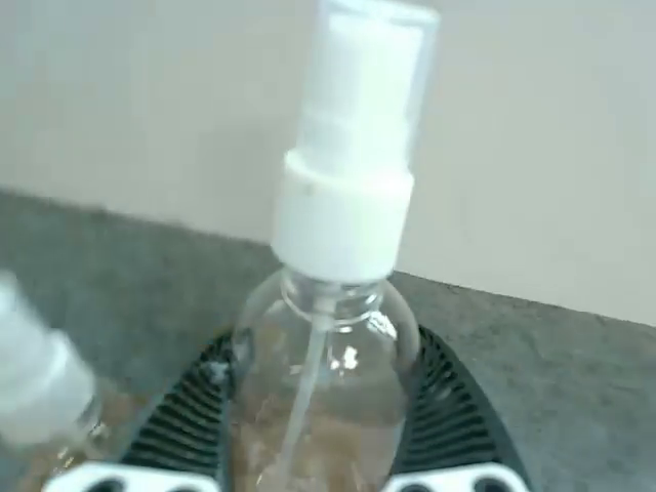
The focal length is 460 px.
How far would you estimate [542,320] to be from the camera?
30.9cm

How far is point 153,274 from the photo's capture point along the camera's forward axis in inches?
12.06

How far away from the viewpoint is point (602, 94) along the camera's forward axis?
0.235 metres

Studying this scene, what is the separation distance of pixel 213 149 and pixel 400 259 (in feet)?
0.486

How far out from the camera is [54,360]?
0.382 ft

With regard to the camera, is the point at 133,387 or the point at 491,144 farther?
the point at 491,144

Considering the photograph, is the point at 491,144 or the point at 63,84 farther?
the point at 63,84

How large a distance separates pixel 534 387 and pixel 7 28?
0.390m

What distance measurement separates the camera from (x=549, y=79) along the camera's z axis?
9.24 inches

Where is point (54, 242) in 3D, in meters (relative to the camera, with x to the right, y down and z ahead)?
(-0.196, -0.003, 0.319)

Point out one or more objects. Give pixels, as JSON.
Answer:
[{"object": "capped bottle", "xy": [338, 236]}]

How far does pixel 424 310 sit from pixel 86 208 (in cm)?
26.1

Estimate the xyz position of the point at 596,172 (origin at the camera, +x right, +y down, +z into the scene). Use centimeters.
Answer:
(14.5, -4.2, 26.3)

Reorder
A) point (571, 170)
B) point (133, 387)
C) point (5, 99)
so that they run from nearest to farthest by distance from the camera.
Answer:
point (133, 387) → point (571, 170) → point (5, 99)

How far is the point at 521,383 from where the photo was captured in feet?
0.880

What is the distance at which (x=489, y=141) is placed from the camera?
10.41 inches

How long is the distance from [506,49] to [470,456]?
20.8cm

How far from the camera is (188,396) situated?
9.2 centimetres
